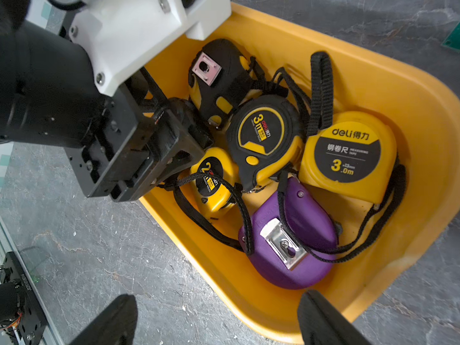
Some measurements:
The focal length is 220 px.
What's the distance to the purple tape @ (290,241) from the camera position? roughly 0.160 m
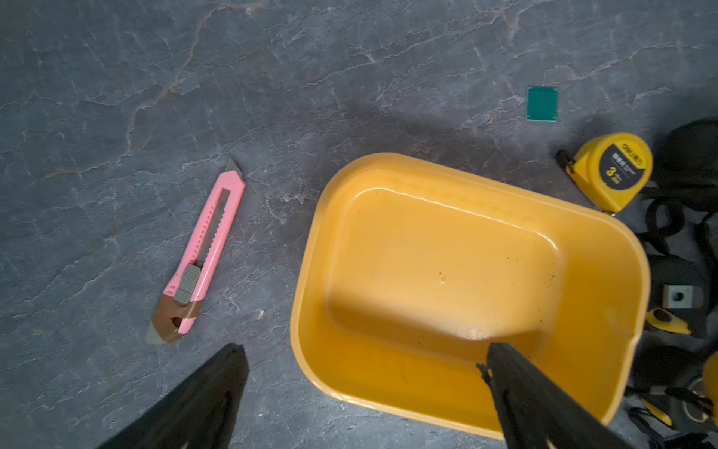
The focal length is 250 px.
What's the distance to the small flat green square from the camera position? roughly 0.237 m
